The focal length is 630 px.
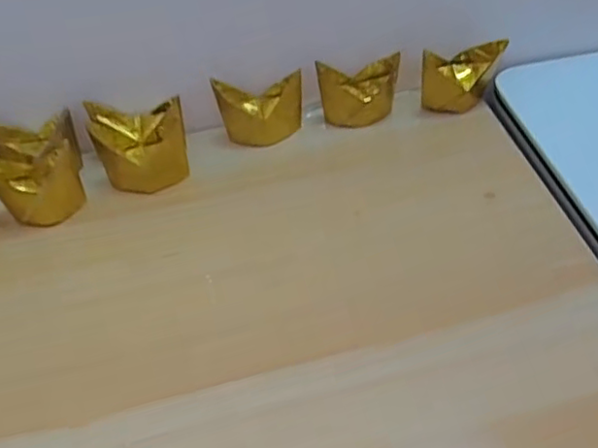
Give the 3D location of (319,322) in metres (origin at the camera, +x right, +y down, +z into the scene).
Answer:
(0.013, 0.059, 0.378)

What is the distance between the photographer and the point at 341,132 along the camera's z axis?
43.1 centimetres

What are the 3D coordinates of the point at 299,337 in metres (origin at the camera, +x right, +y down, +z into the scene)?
(0.001, 0.068, 0.376)

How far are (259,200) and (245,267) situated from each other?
4.5cm

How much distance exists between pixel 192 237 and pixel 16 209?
10.8 cm

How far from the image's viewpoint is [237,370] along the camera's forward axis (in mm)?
364

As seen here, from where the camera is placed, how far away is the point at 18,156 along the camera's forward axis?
0.416m

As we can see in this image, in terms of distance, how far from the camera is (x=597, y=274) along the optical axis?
1.076 feet

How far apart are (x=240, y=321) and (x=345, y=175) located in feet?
0.375

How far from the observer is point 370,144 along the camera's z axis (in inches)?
16.50

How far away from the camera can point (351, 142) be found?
42.2 cm

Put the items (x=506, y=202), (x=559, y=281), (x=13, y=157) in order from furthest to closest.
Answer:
1. (x=13, y=157)
2. (x=506, y=202)
3. (x=559, y=281)

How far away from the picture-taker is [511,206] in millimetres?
369

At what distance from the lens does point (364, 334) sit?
371 millimetres

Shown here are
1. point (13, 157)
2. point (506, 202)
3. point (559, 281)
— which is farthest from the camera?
point (13, 157)

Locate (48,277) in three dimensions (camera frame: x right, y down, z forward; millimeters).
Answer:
(-146, 32, 380)

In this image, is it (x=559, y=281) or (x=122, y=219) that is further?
(x=122, y=219)

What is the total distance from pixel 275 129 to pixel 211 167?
49mm

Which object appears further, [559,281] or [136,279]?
[136,279]

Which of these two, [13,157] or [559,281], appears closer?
[559,281]

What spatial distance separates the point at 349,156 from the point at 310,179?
32 millimetres

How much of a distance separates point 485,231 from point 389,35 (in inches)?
26.78

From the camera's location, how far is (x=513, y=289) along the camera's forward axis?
13.67 inches
